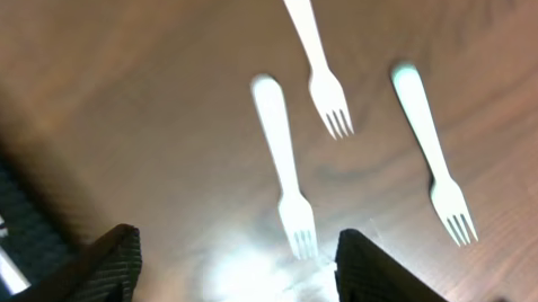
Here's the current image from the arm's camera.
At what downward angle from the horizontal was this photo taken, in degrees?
80
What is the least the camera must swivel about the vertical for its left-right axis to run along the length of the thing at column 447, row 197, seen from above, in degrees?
69
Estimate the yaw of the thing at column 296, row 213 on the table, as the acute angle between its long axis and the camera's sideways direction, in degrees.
78
